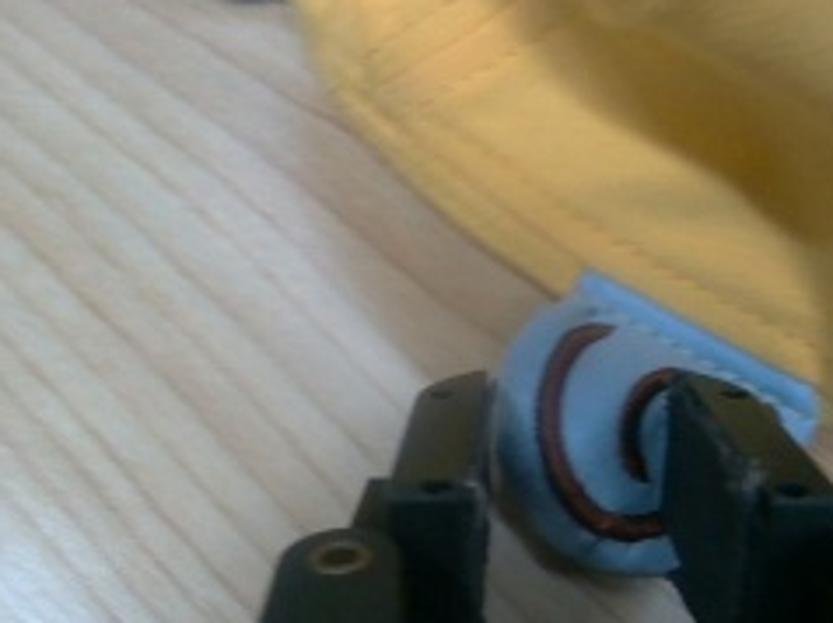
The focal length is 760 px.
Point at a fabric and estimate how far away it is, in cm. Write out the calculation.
Position in the image: (593, 362)
Edge pixels: (571, 559), (695, 328)
Apparent size = √((695 - 571)² + (559 - 328)²) = 262 px
Physical size ≈ 3.5 cm
Distance from the camera = focal length · physical size / apparent size = 760 · 3.5 / 262 = 10.2 cm
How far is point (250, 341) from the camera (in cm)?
11.9
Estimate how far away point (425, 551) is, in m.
0.073
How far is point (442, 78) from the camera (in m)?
0.118
